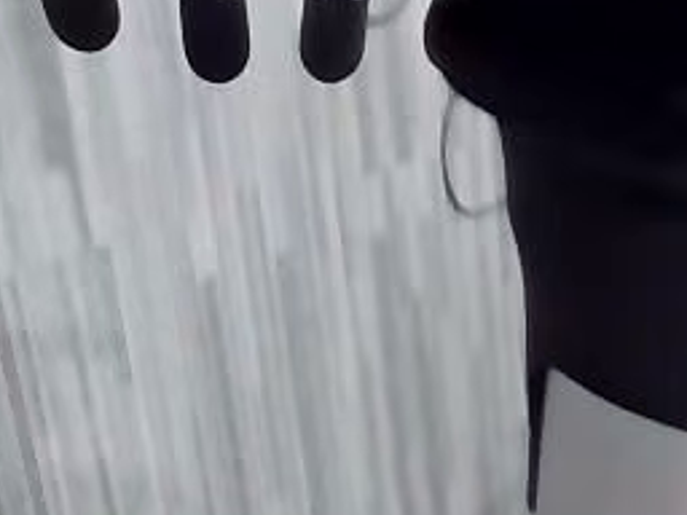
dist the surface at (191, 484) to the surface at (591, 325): 85.7 cm
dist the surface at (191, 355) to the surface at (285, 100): 29.4 cm
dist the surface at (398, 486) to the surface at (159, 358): 43.6 cm
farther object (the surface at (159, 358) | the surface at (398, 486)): the surface at (398, 486)
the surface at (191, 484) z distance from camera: 87.1 cm
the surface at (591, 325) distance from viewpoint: 6.5 cm
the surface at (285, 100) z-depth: 89.1 cm
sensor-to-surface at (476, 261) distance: 117.6 cm
